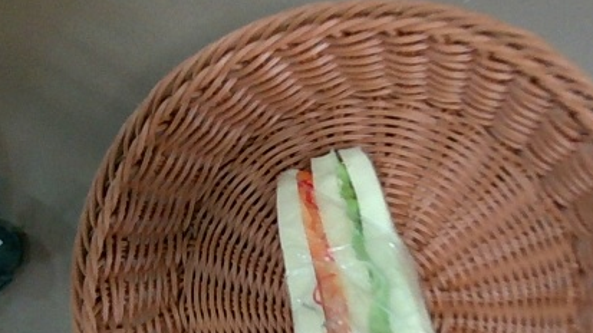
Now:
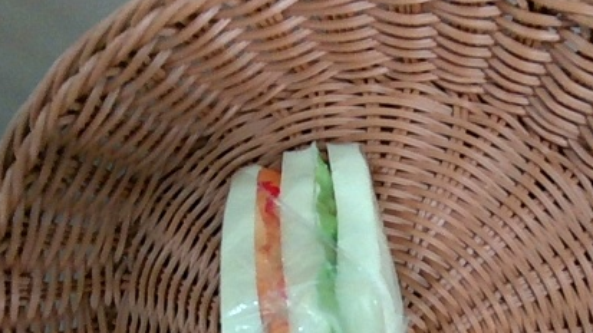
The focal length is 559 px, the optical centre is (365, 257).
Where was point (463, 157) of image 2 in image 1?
[445, 156]
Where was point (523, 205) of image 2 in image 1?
[487, 192]
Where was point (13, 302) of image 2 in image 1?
[117, 259]
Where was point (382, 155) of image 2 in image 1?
[386, 154]
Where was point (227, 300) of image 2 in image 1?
[288, 260]
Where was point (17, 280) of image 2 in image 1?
[120, 243]
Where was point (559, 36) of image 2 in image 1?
[510, 77]
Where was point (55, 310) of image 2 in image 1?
[142, 266]
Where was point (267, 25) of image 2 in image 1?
[306, 61]
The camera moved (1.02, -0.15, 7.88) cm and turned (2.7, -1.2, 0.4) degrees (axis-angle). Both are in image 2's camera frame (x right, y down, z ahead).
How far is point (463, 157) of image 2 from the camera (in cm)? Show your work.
Match in image 1: (445, 156)
Lens distortion: small
With the camera's turn undone = (445, 156) rotated by (-2.7, 1.2, -0.4) degrees = (456, 182)
Parallax in y = 182 - 157 = 25 px
Pixels from centre = 182 - 257 = -75 px
Depth = (focal length * move down - pixels from centre * move ahead) / parallax = (559 * (-0.15) - (-75) * 7.88) / 25 = (-83.85 - (-591)) / 25 = 507.15 / 25 = 20.3 cm
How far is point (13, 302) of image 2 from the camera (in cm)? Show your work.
Match in image 1: (117, 259)
Lens distortion: small
With the camera's turn undone = (117, 259) rotated by (-2.7, 1.2, -0.4) degrees = (131, 287)
Parallax in x = 131 - 13 = 118 px
Pixels from centre = 131 - 365 = -234 px
Depth = (focal length * move right - pixels from centre * move ahead) / parallax = (559 * 1.02 - (-234) * 7.88) / 118 = (570.18 - (-1843.92)) / 118 = 2414.1 / 118 = 20.5 cm
